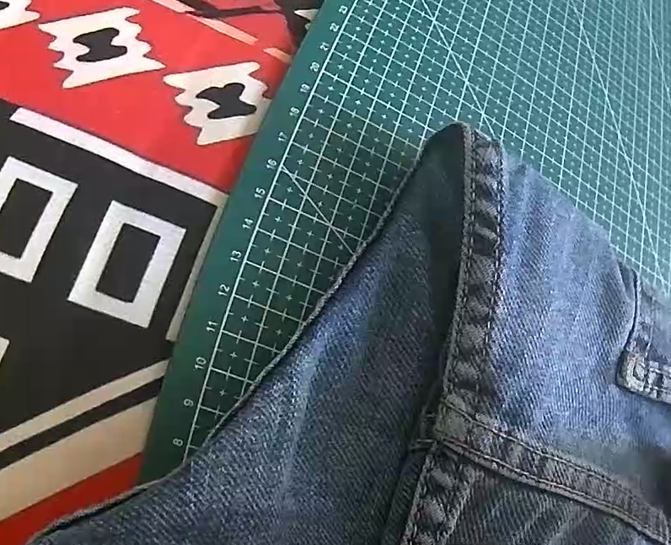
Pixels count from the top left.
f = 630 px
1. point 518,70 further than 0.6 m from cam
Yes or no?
No.
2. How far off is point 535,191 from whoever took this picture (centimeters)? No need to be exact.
19 cm.
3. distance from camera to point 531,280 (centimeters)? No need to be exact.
17 cm.
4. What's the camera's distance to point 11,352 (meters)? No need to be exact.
0.14 m.
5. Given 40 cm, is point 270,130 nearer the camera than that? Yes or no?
Yes.
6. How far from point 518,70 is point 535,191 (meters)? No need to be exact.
0.08 m.
